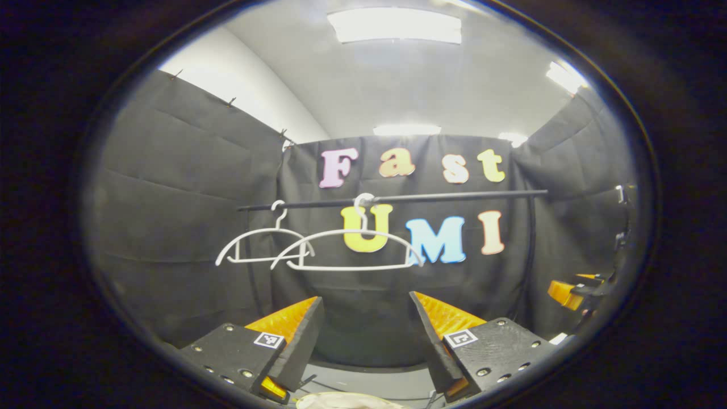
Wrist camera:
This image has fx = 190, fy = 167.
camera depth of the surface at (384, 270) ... 102 cm
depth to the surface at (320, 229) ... 118 cm
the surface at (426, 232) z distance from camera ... 103 cm
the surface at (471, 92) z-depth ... 167 cm
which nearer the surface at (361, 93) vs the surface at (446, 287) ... the surface at (446, 287)
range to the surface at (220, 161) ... 84 cm
